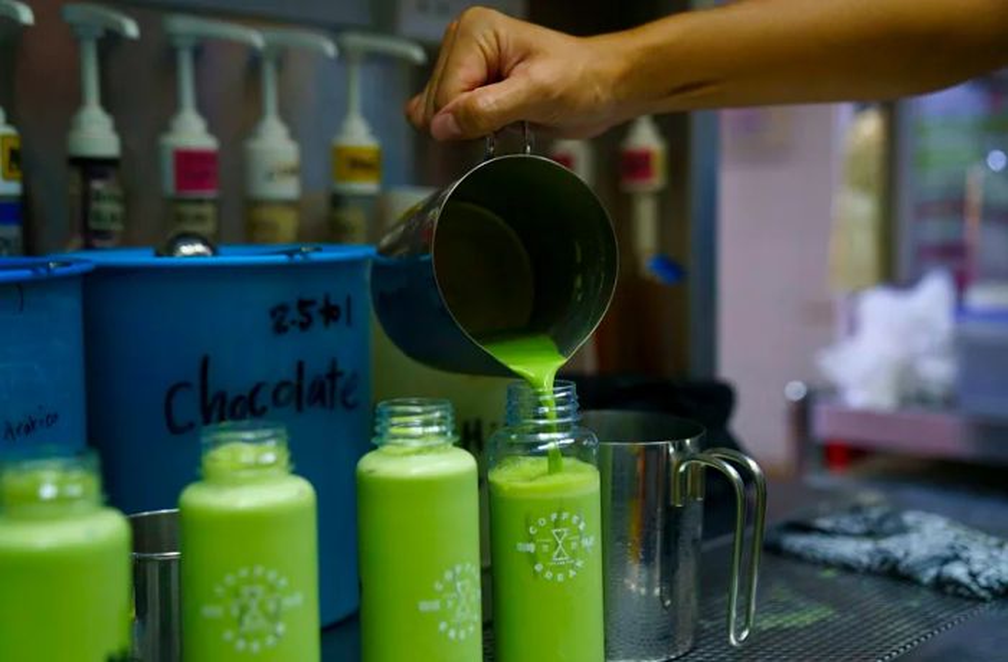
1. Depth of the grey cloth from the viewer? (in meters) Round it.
1.18 metres
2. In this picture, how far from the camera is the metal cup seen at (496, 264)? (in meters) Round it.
1.08 metres
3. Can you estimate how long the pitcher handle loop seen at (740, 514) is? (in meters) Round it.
0.11 metres
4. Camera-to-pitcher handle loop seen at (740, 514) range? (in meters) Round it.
0.97 metres
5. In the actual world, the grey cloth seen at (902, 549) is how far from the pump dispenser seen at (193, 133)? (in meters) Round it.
0.58 metres
